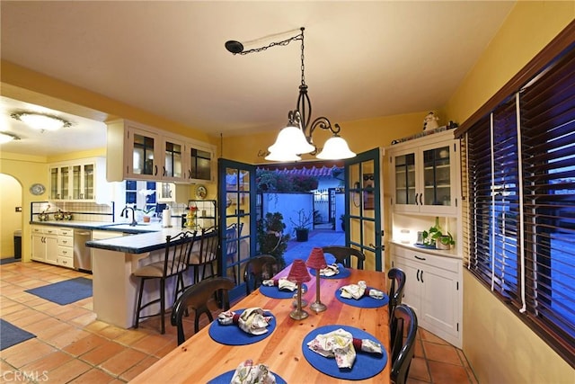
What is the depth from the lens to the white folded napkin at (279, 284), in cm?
176.0
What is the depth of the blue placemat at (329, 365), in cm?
96.4
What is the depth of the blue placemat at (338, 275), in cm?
213.7
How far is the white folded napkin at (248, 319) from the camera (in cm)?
125.0
